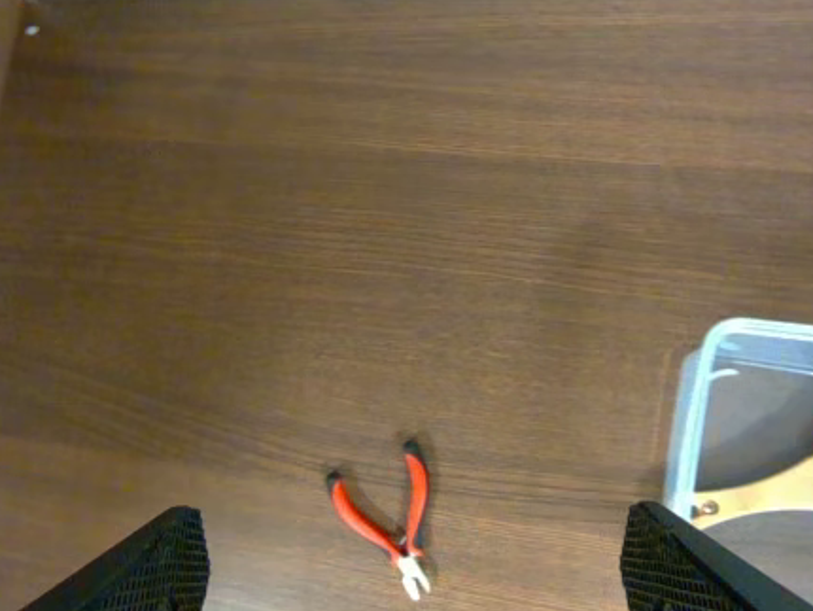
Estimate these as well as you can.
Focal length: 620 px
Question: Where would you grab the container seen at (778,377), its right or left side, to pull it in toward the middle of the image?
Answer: Left.

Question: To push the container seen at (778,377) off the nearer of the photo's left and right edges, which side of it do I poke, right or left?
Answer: Left.

